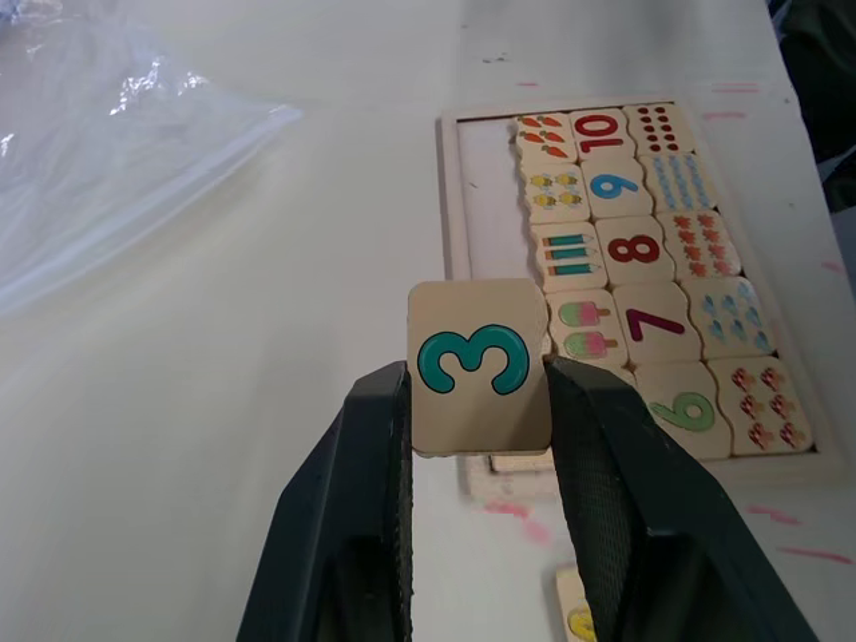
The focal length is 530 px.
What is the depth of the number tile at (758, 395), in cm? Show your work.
Actual size ≈ 3.5 cm
Opposite edges: (748, 359), (775, 453)
Size in the image = √((775 - 748)² + (453 - 359)²) = 98 px
Depth = focal length · actual size / size in the image = 530 · 3.5 / 98 = 18.9 cm
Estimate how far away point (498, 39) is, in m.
0.313
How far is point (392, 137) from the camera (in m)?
0.280
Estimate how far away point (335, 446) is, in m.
0.072
